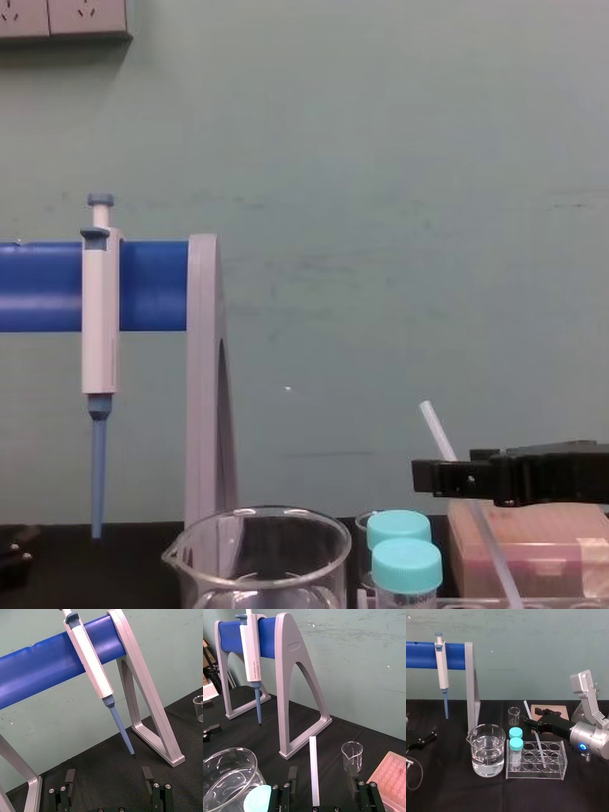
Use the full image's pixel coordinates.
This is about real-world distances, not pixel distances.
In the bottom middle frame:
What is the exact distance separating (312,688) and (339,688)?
406 millimetres

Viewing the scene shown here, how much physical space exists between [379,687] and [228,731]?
21.28 inches

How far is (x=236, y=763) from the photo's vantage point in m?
0.257

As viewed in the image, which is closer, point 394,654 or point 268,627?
point 268,627

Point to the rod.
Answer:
(314, 769)

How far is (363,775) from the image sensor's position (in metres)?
0.306

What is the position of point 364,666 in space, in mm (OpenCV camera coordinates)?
(225, -165, 616)

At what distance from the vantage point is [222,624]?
0.426 m

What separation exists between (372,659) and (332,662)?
17.6cm

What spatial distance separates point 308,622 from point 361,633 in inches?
9.61

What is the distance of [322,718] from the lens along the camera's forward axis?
1.448 ft

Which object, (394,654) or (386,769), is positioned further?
(394,654)

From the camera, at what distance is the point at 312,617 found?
66.7cm

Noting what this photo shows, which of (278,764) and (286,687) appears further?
(278,764)

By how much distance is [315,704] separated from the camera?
91.9cm

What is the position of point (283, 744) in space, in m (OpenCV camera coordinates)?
(-0.044, 0.072, 0.356)

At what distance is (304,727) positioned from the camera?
45.4 centimetres

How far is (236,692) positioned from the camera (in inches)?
28.92
